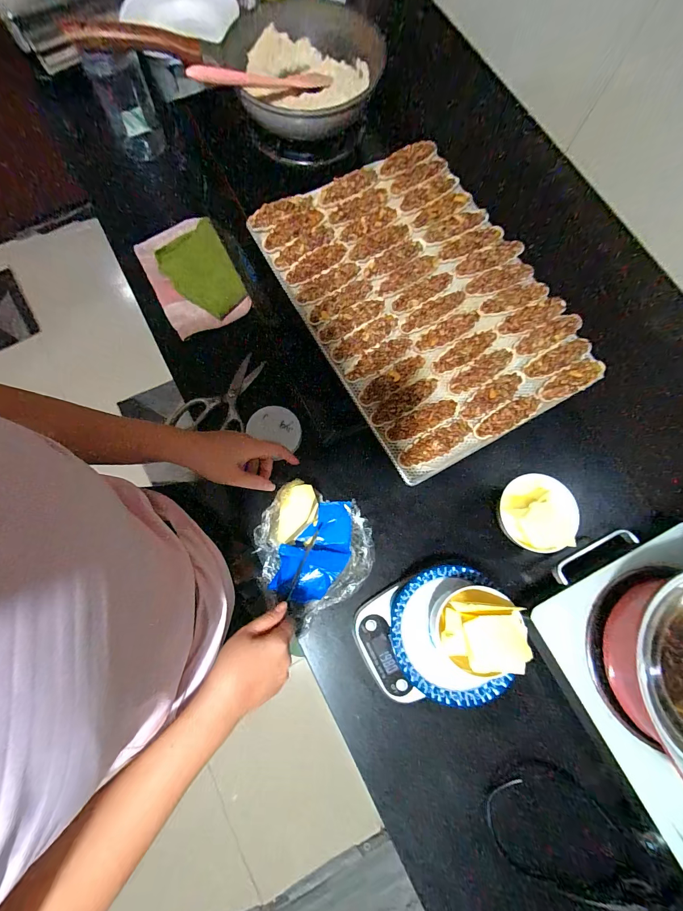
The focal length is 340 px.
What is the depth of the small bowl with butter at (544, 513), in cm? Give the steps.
Edge pixels: (498, 513), (580, 514)
Physical size ≈ 12.0 cm
Size in pixels = √((580 − 498)² + (514 − 513)²) = 82 px
Distance = focal length × physical size / size in pixels = 340 × 12.0 / 82 = 49.8 cm
